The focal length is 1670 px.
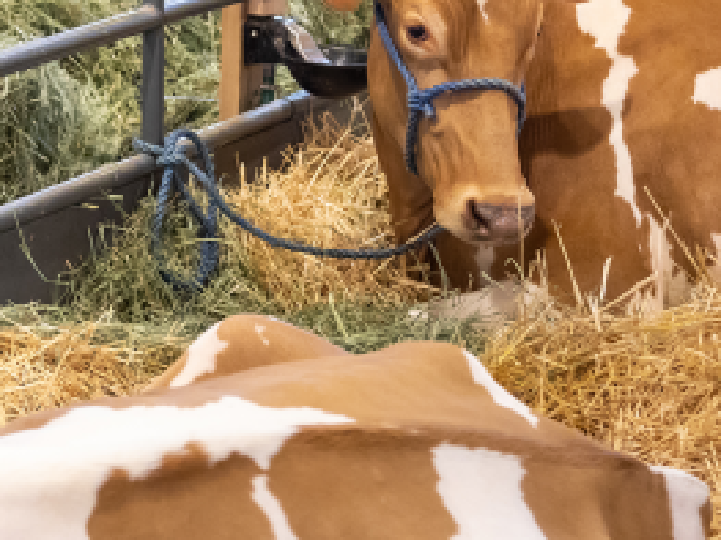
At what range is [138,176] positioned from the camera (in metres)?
4.34

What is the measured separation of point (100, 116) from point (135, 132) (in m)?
0.11

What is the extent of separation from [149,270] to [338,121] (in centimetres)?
117

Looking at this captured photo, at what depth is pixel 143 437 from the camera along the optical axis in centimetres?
194

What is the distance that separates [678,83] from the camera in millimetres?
3796

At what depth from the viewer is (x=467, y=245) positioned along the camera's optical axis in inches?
156

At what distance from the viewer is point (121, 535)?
187cm

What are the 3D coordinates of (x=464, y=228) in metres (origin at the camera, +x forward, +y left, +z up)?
(3.43, -0.21, 0.08)

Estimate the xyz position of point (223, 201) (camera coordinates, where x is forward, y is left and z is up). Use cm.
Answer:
(411, 34, 17)

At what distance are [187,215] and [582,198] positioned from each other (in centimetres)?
112

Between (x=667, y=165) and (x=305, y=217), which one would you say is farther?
(x=305, y=217)

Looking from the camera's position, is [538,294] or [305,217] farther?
[305,217]

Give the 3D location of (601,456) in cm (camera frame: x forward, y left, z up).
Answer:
(229, -32, -25)

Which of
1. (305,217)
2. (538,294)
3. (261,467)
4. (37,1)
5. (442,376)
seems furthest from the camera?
(37,1)

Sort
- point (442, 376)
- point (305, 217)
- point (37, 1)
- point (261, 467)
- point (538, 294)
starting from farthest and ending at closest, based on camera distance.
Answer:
point (37, 1), point (305, 217), point (538, 294), point (442, 376), point (261, 467)

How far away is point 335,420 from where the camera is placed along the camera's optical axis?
2.14 meters

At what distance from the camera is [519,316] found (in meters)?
3.62

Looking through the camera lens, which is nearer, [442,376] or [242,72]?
[442,376]

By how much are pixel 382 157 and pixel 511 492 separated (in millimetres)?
1983

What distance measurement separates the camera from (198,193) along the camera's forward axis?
14.5 feet

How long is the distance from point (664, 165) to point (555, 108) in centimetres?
28

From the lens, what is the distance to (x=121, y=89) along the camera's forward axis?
203 inches

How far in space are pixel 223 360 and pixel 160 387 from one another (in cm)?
12
